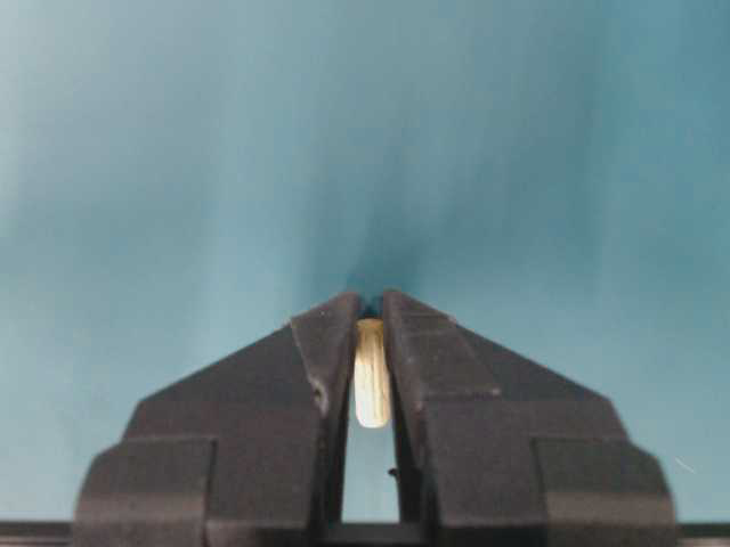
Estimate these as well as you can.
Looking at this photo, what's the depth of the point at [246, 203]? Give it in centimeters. Maybe 15.7 centimeters.
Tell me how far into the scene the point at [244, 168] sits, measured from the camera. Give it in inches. The camera is 6.1 inches from the point at [244, 168].
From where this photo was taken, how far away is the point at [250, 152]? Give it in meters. Estimated at 0.156 meters.
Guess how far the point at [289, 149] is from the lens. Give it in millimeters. Maybe 156 millimeters.
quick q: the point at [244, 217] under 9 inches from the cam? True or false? True
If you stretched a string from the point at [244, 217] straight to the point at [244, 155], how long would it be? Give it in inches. They're about 0.5 inches apart.
